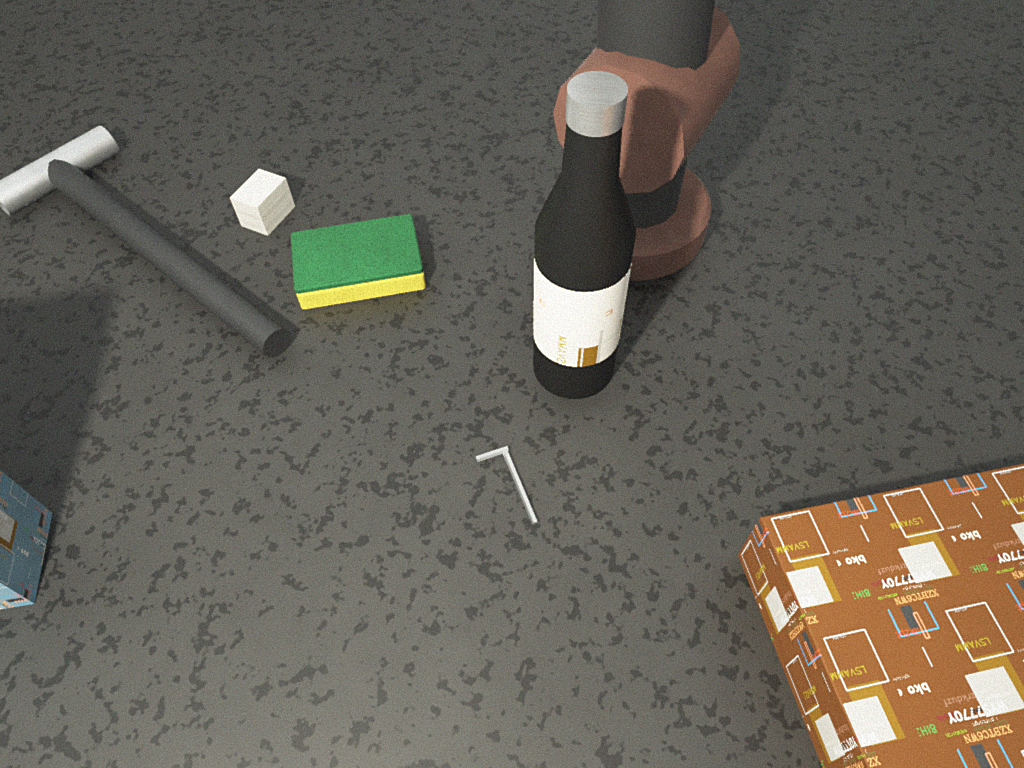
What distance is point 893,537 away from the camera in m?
0.419

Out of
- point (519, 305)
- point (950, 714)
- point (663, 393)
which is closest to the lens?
point (950, 714)

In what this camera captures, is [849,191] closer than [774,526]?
No

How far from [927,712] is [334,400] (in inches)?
15.92

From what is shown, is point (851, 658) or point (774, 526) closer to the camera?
point (851, 658)

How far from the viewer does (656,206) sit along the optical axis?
57.7 centimetres

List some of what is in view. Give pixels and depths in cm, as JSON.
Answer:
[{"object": "hex key", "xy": [515, 478], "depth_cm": 50.4}, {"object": "sponge", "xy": [356, 261], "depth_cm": 59.1}]

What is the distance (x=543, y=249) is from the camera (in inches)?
17.30

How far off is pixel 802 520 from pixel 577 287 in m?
0.185

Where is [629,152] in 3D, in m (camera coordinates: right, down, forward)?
(0.080, -0.158, 0.516)

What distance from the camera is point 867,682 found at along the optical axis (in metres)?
0.376

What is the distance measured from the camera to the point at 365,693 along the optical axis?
0.431 metres

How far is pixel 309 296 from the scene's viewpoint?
584mm

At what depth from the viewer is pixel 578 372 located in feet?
1.695

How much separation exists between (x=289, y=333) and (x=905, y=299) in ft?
1.566

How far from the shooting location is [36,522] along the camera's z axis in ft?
1.569

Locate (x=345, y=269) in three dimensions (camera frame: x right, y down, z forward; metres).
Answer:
(-0.129, -0.089, 0.586)

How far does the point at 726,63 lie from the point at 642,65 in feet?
0.267
